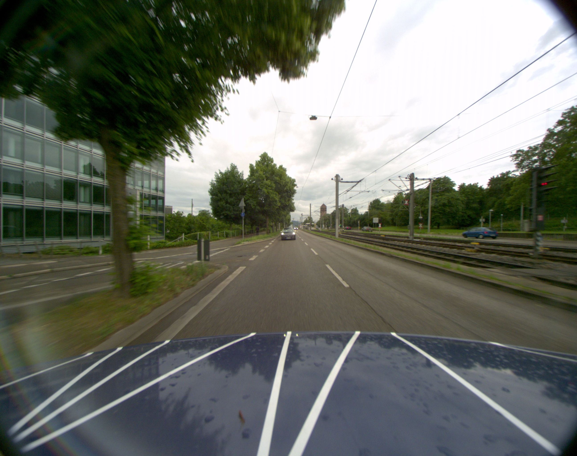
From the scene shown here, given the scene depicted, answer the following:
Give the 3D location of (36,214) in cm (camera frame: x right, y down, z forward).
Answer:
(-2890, -178, 2314)

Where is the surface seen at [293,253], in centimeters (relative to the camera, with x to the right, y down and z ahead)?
(22, 142, 1259)

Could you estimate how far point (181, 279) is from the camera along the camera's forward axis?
593 cm

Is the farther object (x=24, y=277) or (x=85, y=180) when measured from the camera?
(x=85, y=180)

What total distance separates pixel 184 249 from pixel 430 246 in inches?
752

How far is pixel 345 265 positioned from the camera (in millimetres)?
8406

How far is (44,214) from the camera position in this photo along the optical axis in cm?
2104

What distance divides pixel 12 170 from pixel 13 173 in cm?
71

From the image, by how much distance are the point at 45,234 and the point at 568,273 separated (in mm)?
37311

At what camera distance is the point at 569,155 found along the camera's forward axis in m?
23.5

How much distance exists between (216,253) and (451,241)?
2158 centimetres

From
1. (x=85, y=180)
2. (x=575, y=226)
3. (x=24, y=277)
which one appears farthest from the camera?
(x=575, y=226)

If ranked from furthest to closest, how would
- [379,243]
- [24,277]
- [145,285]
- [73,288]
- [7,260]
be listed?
[379,243] → [7,260] → [24,277] → [73,288] → [145,285]

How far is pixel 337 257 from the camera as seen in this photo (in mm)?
10545

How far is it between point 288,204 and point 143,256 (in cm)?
3014

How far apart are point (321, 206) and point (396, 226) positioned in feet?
99.0

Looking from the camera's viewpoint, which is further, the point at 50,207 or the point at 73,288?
the point at 50,207

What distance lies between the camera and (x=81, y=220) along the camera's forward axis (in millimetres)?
24789

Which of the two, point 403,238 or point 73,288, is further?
point 403,238

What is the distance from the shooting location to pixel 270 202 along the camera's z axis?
1279 inches

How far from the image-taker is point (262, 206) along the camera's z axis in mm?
34101

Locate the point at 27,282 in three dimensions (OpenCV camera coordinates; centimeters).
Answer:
(-893, 179, 691)

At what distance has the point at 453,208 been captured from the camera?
5367cm
